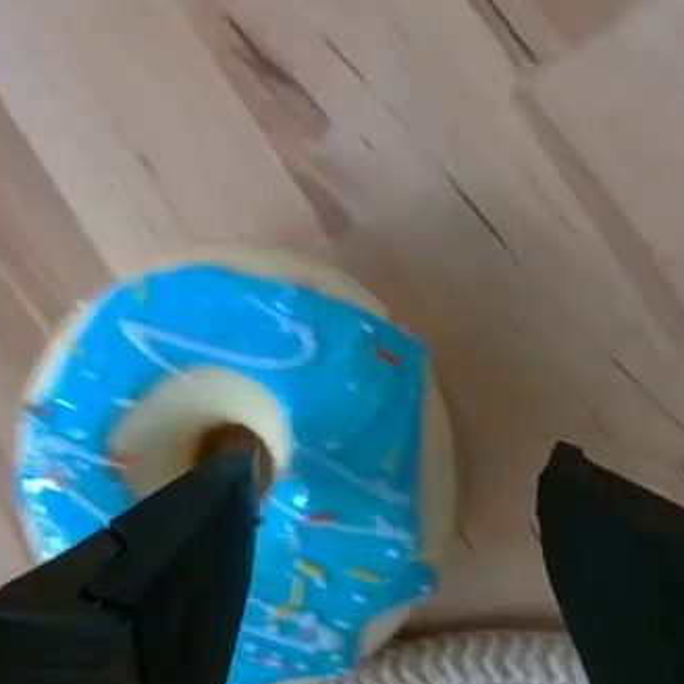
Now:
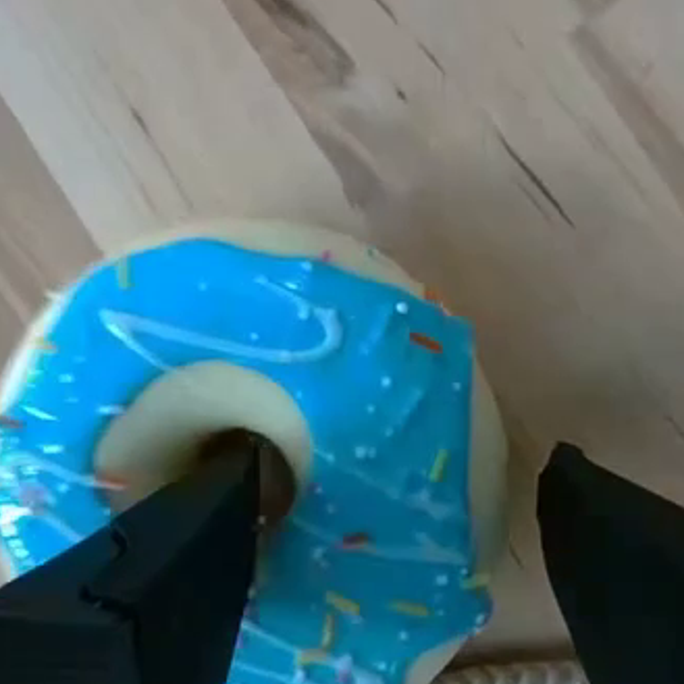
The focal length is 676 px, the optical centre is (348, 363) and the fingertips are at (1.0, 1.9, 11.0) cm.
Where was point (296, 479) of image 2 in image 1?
[275, 466]
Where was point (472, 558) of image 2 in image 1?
[420, 537]
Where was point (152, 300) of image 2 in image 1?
[164, 313]
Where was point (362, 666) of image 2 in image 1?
[324, 623]
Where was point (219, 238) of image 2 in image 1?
[218, 264]
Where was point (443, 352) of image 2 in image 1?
[402, 365]
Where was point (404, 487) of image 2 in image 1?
[365, 476]
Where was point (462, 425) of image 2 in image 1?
[415, 425]
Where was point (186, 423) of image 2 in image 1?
[188, 416]
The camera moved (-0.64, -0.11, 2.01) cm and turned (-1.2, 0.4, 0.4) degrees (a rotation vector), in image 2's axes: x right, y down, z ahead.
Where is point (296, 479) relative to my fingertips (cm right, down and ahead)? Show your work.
In image 1: (275, 466)
Lens distortion: small
Without the rotation = (275, 466) rotated by (1.2, -0.4, -0.4) degrees = (271, 452)
Disparity in y = 452 - 479 = -27 px
Pixels from centre = 452 - 363 = 89 px
Depth = (focal length * move down - pixels from centre * move ahead) / disparity = (676 * (-0.11) - 89 * 2.01) / (-27) = (-74.36 - 178.89) / (-27) = -253.25 / (-27) = 9.4 cm
Right of the camera = (x - centre x) * depth / focal length = (296 - 348) * 9.4 / 676 = -0.7 cm
Down from the camera = (y - centre y) * depth / focal length = (479 - 363) * 9.4 / 676 = 1.6 cm
From the fingertips = (right, down, depth) - fingertips = (-0.7, 1.6, 9.4) - (1.0, 1.9, 11.0) = (-1.7, -0.3, -1.6) cm
If I closed now, would that point be between the fingertips? yes
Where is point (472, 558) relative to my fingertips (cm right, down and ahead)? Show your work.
In image 1: (420, 537)
Lens distortion: small
Without the rotation = (420, 537) rotated by (1.2, -0.4, -0.4) degrees = (416, 521)
Disparity in x = 416 - 472 = -56 px
Pixels from centre = 416 - 348 = 68 px
Depth = (focal length * move right - pixels from centre * move ahead) / disparity = (676 * (-0.64) - 68 * 2.01) / (-56) = (-432.64 - 136.68) / (-56) = -569.32 / (-56) = 10.2 cm
Right of the camera = (x - centre x) * depth / focal length = (472 - 348) * 10.2 / 676 = 1.9 cm
Down from the camera = (y - centre y) * depth / focal length = (558 - 363) * 10.2 / 676 = 2.9 cm
From the fingertips = (right, down, depth) - fingertips = (1.9, 2.9, 10.2) - (1.0, 1.9, 11.0) = (0.9, 1.0, -0.8) cm
If I closed now, would that point be between the fingertips? yes
